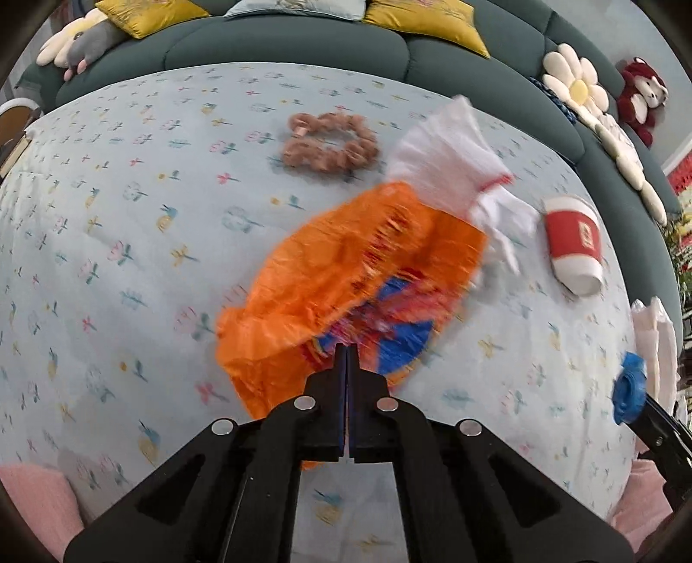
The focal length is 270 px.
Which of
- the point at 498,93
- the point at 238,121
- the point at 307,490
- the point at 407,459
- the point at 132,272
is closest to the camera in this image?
the point at 407,459

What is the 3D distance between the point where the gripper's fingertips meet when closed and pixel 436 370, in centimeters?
5.2

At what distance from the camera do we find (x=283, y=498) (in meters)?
0.04

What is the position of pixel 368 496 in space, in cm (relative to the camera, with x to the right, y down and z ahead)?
(1.1, 10.8, 10.2)

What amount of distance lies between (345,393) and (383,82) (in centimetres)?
33.9

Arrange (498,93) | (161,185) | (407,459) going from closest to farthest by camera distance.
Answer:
(407,459), (161,185), (498,93)

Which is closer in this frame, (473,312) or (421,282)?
(421,282)

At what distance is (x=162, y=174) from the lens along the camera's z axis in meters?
0.16

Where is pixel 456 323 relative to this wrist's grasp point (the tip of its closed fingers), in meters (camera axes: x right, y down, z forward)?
(0.066, -0.009, 0.019)

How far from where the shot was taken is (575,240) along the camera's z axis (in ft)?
0.55

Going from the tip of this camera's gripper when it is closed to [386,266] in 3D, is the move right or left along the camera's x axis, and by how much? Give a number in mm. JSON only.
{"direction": "right", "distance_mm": 19}

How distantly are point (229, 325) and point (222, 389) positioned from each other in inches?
1.40

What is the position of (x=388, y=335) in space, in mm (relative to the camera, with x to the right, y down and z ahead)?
(20, 26, 124)

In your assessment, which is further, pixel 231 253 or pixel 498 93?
pixel 498 93

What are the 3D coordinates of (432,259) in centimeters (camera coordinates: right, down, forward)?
(4.4, -1.1, 13.3)

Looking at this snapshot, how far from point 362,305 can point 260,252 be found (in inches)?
2.63

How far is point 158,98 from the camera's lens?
19.7 cm

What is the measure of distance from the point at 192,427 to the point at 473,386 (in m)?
0.15

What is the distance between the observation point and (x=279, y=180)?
169 millimetres

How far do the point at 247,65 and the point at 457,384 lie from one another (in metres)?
0.40

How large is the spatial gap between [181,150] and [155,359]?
0.16 meters

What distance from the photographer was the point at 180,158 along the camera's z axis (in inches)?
6.46

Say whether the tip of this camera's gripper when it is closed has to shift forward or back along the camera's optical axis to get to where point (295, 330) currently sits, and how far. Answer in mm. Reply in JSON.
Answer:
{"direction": "back", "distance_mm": 28}

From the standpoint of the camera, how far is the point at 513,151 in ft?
0.84

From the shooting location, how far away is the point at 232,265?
0.458 feet

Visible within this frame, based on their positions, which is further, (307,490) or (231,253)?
(231,253)

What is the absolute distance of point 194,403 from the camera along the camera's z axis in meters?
0.11
